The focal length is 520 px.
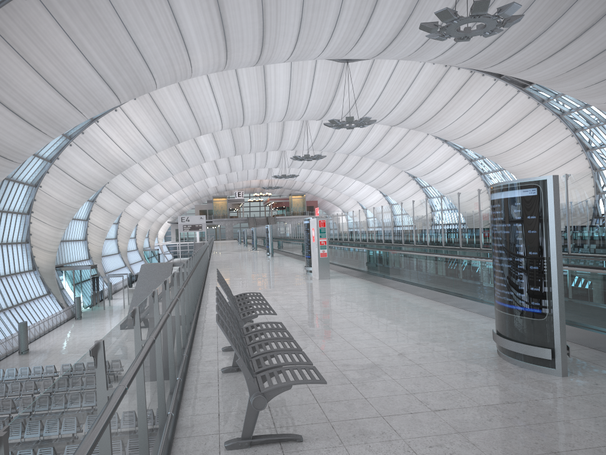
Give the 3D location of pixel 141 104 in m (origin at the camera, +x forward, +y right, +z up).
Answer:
(39.24, -12.06, 9.18)

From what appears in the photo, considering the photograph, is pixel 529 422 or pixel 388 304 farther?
pixel 388 304

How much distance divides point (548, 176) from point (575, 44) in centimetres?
2914

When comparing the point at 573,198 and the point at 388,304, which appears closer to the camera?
the point at 573,198

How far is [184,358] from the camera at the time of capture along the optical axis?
5721 mm

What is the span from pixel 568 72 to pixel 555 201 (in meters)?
31.8

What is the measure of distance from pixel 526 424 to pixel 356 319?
15.6 feet

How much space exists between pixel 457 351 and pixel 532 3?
85.4 ft

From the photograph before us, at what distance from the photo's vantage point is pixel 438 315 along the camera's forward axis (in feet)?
27.9

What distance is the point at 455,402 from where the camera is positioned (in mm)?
4316

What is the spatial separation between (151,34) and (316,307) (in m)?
19.0

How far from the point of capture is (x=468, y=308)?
8.78 m

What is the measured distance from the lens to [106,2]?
21.8 m

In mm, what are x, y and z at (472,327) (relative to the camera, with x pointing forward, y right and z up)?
(7403, 2392, -1407)

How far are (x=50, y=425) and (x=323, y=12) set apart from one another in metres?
27.0

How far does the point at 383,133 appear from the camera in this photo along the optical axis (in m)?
62.4

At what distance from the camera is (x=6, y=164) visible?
26580mm

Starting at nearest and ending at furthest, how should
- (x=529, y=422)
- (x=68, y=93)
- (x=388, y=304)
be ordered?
1. (x=529, y=422)
2. (x=388, y=304)
3. (x=68, y=93)

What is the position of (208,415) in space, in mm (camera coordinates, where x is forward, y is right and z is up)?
(4276, -769, -1526)

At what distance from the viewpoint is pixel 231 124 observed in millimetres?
46525

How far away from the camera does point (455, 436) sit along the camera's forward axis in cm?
362

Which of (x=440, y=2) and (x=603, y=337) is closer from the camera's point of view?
(x=603, y=337)

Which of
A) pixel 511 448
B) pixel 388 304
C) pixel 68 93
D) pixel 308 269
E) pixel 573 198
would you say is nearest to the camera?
pixel 511 448
